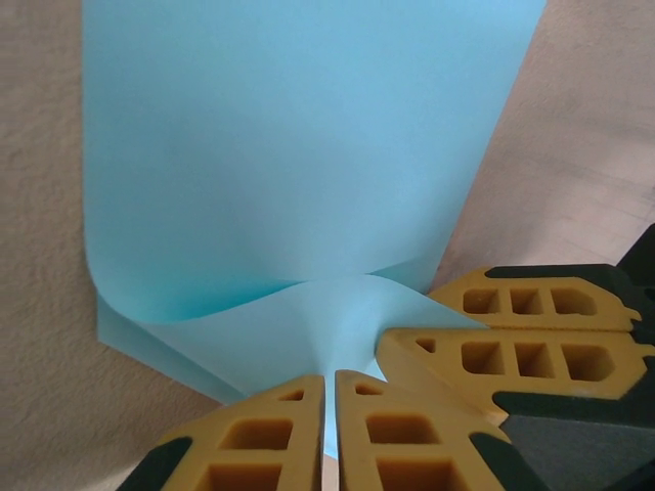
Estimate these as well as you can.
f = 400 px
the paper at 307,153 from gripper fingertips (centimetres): 5
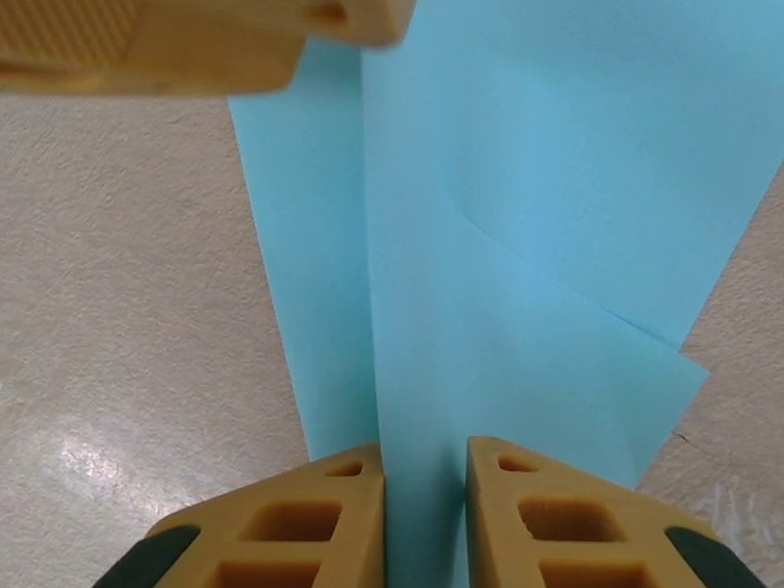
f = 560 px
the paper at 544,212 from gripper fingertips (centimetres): 5
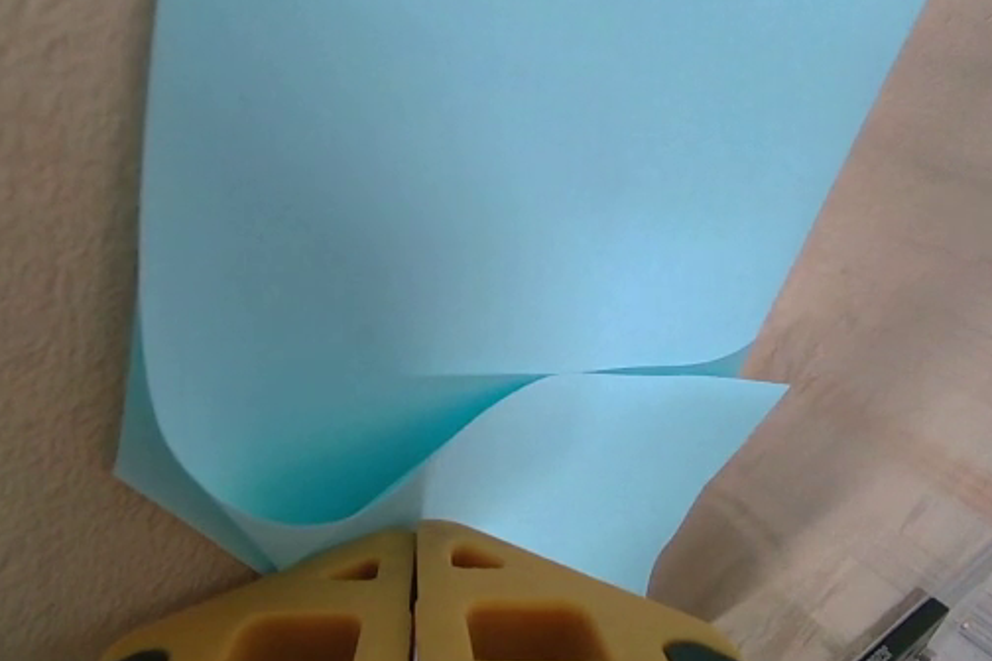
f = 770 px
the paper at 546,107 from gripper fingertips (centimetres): 6
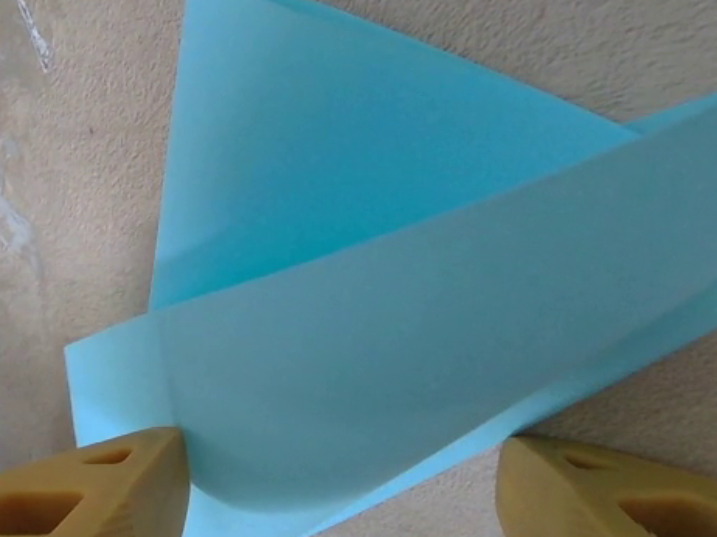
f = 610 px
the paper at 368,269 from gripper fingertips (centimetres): 3
